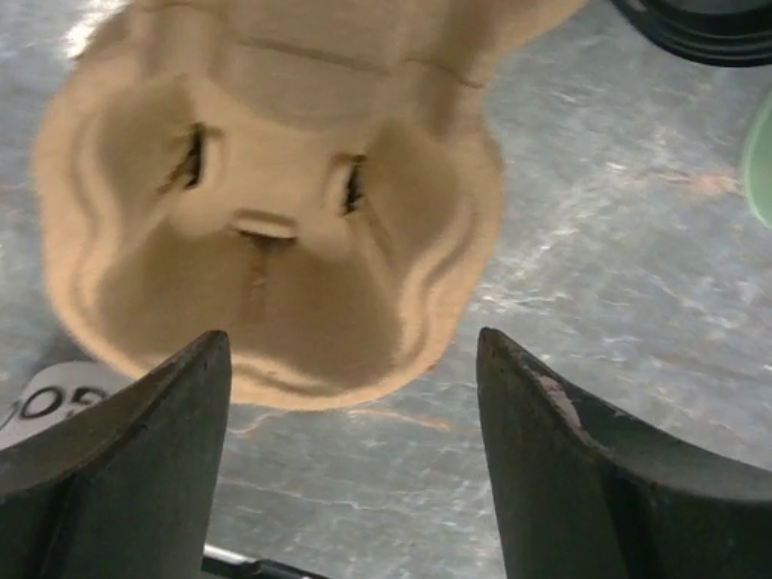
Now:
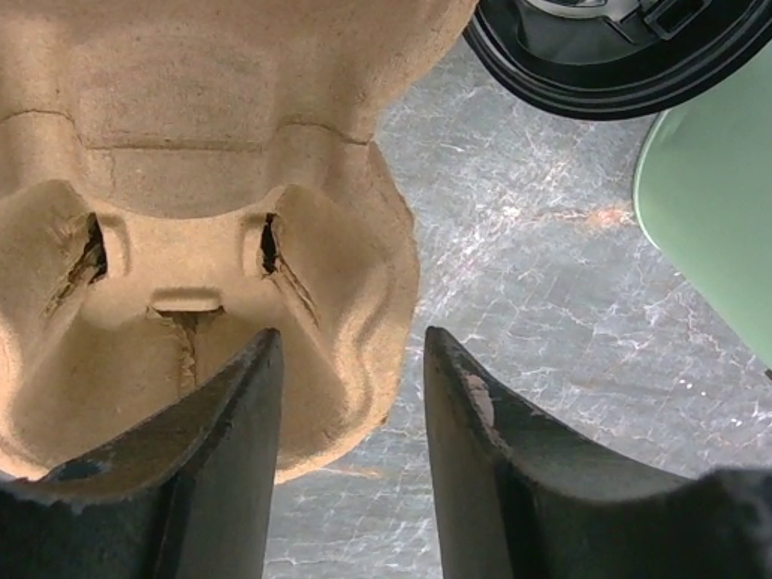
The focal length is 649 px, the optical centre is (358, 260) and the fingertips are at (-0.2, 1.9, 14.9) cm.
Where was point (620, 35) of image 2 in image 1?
out of view
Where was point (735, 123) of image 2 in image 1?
out of view
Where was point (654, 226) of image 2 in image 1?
[763, 196]
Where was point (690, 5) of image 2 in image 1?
out of view
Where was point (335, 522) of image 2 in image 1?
[401, 472]
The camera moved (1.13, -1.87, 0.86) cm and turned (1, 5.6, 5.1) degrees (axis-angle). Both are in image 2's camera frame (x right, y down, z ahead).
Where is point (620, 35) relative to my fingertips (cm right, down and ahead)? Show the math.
In image 1: out of view, so can't triangulate
Depth ≈ 17.9 cm
Right of the camera = (x - centre x) * depth / focal length = (620 - 358) * 17.9 / 649 = 7.2 cm
Down from the camera = (y - centre y) * depth / focal length = (35 - 260) * 17.9 / 649 = -6.2 cm
Offset = (right, down, depth) - fingertips = (7.2, -6.2, 17.9) - (-0.2, 1.9, 14.9) = (7.4, -8.1, 3.0) cm
Between the fingers? no
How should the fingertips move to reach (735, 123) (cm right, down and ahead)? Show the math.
In image 1: out of view, so can't triangulate
Depth ≈ 19.7 cm
Right of the camera = (x - centre x) * depth / focal length = (735 - 358) * 19.7 / 649 = 11.4 cm
Down from the camera = (y - centre y) * depth / focal length = (123 - 260) * 19.7 / 649 = -4.2 cm
Offset = (right, down, depth) - fingertips = (11.4, -4.2, 19.7) - (-0.2, 1.9, 14.9) = (11.6, -6.1, 4.8) cm
Between the fingers? no
